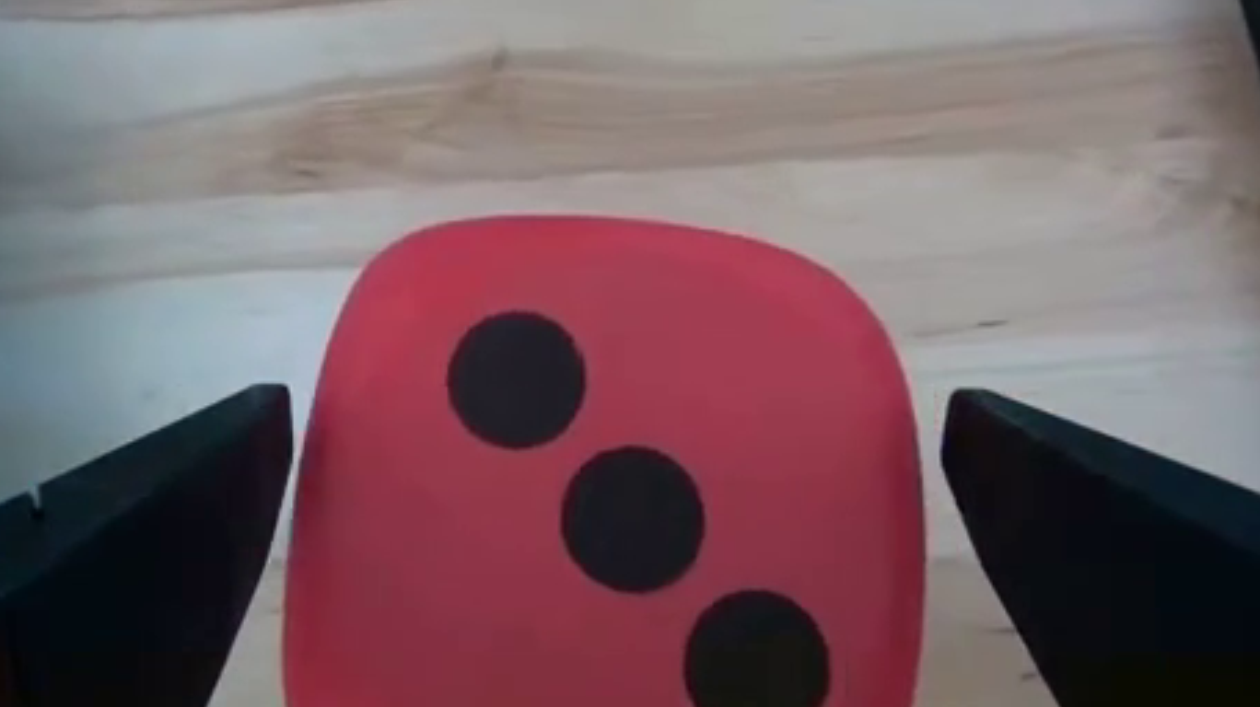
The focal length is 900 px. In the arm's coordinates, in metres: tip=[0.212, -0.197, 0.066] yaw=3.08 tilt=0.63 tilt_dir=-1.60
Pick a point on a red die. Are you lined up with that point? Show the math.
Red die: at (606, 537)
Going straight down, the gripper lands at: (623, 421)
Offset right in the image ~ -0.002 m
Offset up in the image ~ -0.013 m
Image right, in the arm's axes = (cos(yaw), sin(yaw)) = (cos(3.08), sin(3.08)) = (-0.998, 0.062)
Image up, in the arm's axes = (-sin(yaw), cos(yaw)) = (-0.062, -0.998)
Move = offset right * image right + offset up * image up = -0.002 * (-0.998, 0.062) + (-0.013) * (-0.062, -0.998) = (0.003, 0.013) m
Target = tip + move = (0.212, -0.197) + (0.003, 0.013) = (0.215, -0.184) m
Length of the move = sqrt(0.003**2 + 0.013**2) = 0.013 m
Lined up (within 0.02 m)? 0.013 < 0.02, so yes
